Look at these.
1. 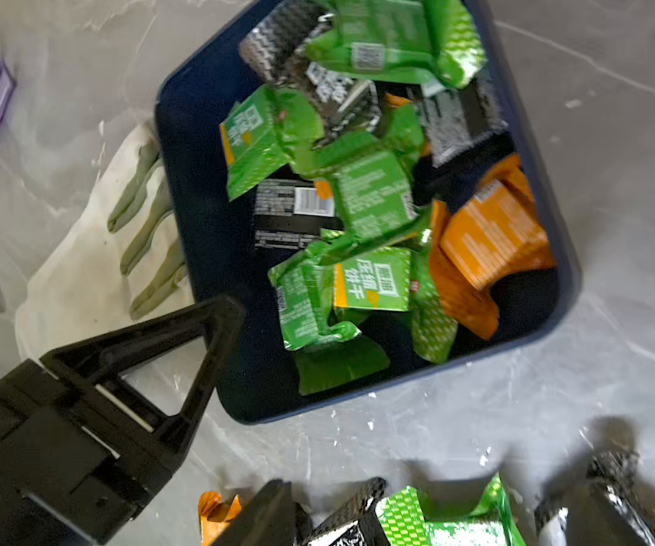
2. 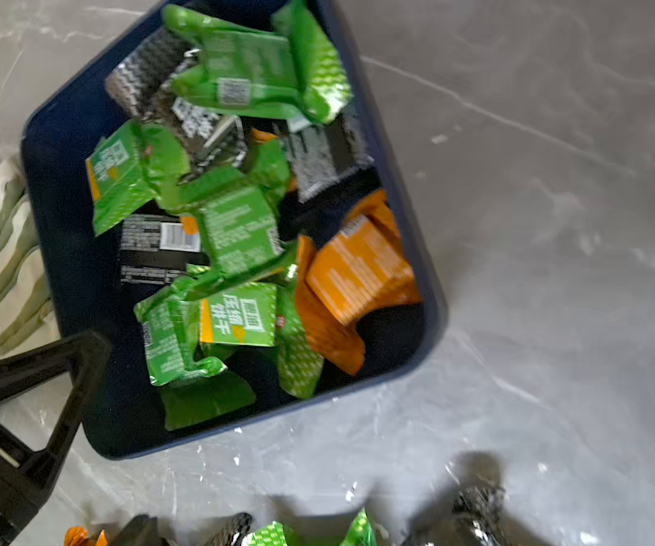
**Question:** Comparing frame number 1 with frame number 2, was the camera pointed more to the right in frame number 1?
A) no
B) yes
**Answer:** A) no

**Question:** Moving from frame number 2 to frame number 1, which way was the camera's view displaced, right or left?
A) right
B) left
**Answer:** B) left

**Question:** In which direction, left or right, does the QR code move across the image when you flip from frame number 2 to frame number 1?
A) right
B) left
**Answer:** A) right

